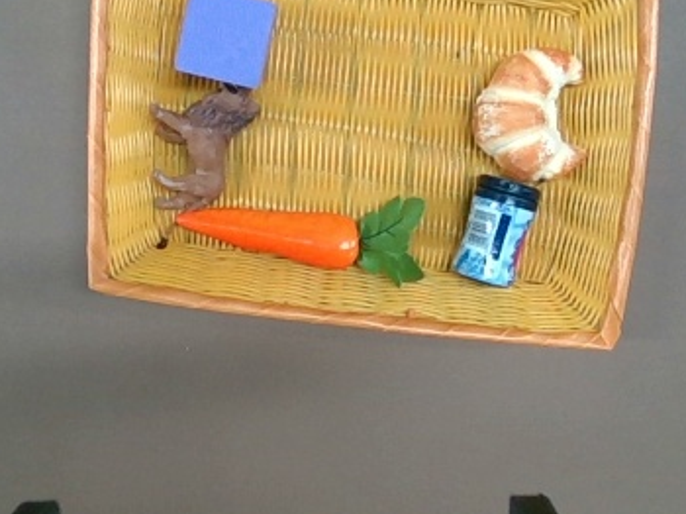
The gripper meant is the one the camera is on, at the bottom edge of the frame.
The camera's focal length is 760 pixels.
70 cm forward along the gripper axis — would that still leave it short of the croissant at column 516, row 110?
no
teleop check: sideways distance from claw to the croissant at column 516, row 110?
Approximately 0.143 m right.
